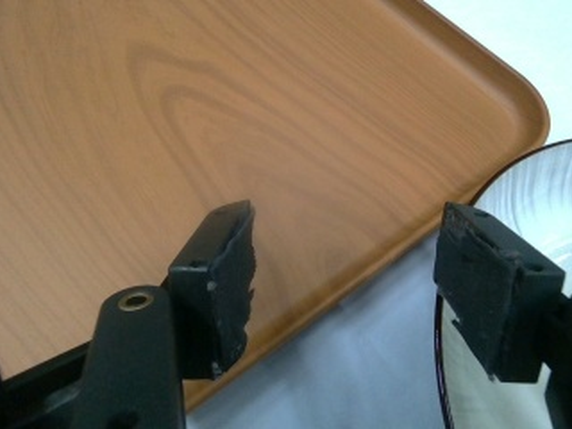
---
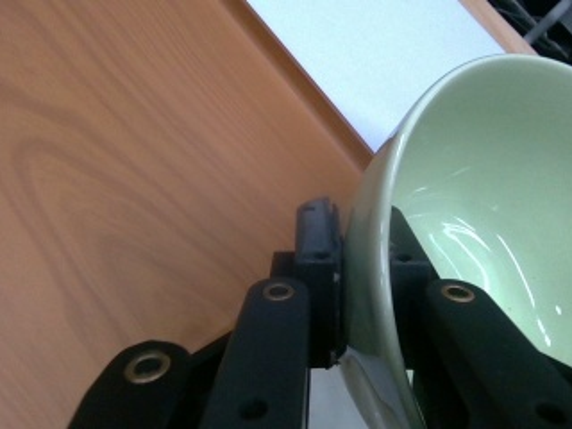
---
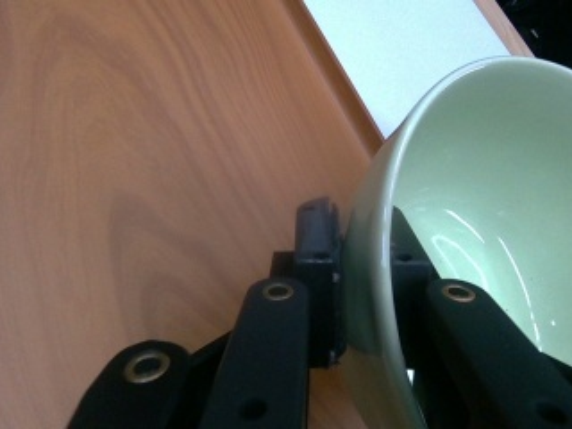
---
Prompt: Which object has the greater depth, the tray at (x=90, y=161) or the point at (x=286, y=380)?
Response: The tray at (x=90, y=161)

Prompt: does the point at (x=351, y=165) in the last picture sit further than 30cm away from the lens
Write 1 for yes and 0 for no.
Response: 0

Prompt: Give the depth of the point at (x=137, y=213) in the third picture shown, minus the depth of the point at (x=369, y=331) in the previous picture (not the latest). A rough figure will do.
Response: 9cm

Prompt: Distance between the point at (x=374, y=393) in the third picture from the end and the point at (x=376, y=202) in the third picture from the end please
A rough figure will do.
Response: Approximately 7cm

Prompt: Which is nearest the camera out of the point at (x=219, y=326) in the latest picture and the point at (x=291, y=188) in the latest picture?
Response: The point at (x=219, y=326) in the latest picture

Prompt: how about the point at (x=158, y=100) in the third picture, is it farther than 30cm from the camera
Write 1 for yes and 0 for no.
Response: 0

